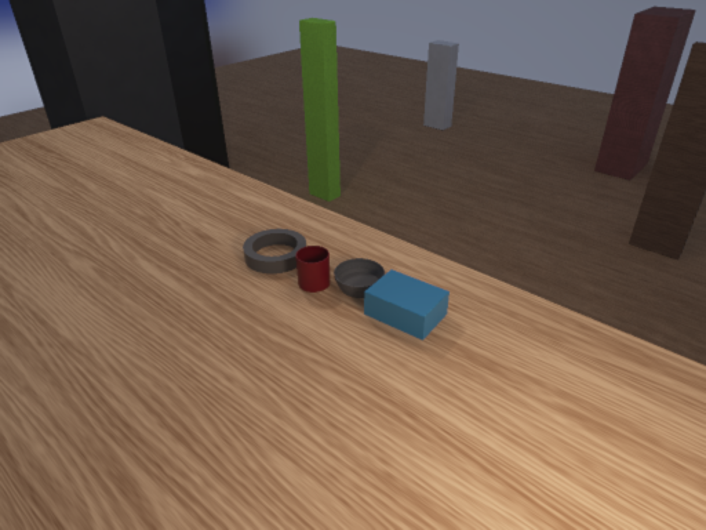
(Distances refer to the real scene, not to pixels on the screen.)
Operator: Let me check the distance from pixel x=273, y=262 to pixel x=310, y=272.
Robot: 0.084 meters.
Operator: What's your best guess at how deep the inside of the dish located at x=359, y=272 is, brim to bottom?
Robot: 0.021 meters.
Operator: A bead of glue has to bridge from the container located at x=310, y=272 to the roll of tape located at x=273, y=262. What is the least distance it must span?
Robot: 0.027 meters.
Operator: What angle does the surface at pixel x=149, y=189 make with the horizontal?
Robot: 0 degrees.
